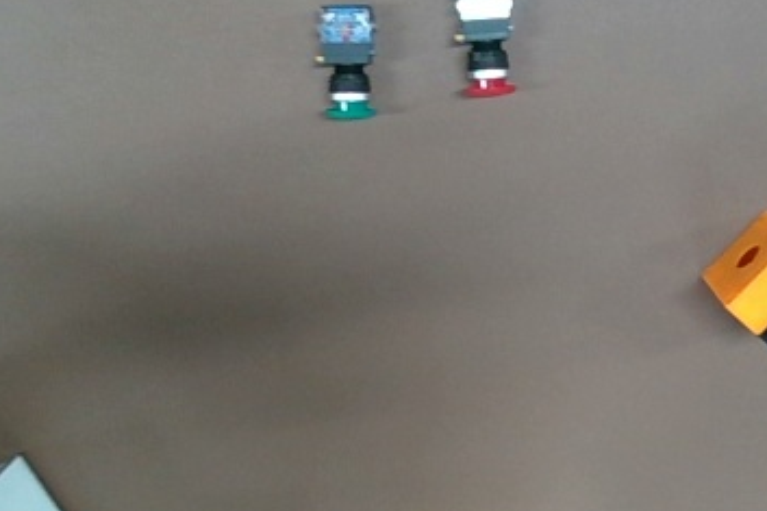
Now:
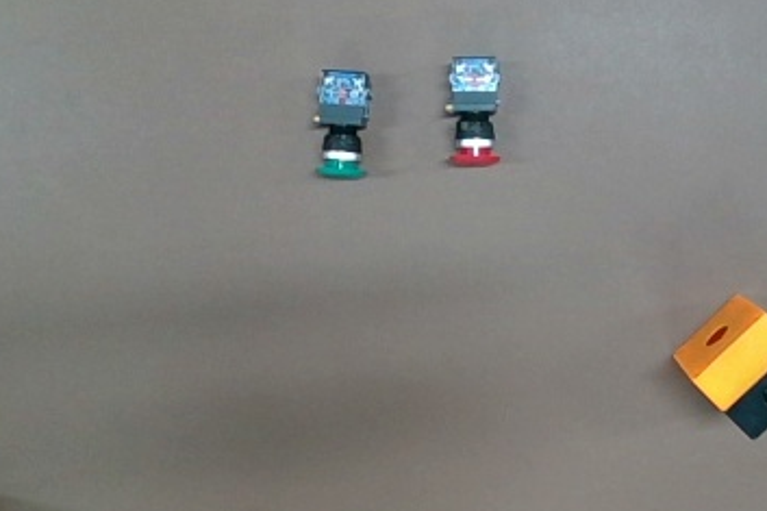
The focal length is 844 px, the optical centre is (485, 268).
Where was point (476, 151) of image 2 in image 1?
[490, 82]
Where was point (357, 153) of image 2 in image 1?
[365, 92]
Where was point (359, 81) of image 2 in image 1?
[362, 16]
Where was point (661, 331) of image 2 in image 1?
[689, 252]
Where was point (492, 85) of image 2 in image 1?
[503, 11]
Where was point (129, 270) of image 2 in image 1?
[142, 227]
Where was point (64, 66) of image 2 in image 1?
[46, 18]
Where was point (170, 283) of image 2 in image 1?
[185, 238]
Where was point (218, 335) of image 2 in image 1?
[240, 286]
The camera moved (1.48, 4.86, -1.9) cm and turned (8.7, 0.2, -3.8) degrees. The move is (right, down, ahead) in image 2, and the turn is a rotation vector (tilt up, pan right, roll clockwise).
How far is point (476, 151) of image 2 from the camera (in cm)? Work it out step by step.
In image 1: (490, 82)
Lens distortion: small
With the camera's turn undone = (490, 82) rotated by (-8.7, -0.2, 3.8) degrees = (495, 214)
Parallax in y = 214 - 151 = 63 px
Pixels from centre = 214 - 268 = -54 px
Depth = (focal length * move down - pixels from centre * move ahead) / parallax = (844 * 4.86 - (-54) * (-1.9)) / 63 = (4101.84 - 102.6) / 63 = 3999.24 / 63 = 63.5 cm
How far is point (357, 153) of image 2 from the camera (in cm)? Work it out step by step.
In image 1: (365, 92)
Lens distortion: small
With the camera's turn undone = (365, 92) rotated by (-8.7, -0.2, 3.8) degrees = (372, 215)
Parallax in y = 215 - 153 = 62 px
Pixels from centre = 215 - 268 = -53 px
Depth = (focal length * move down - pixels from centre * move ahead) / parallax = (844 * 4.86 - (-53) * (-1.9)) / 62 = (4101.84 - 100.7) / 62 = 4001.14 / 62 = 64.5 cm
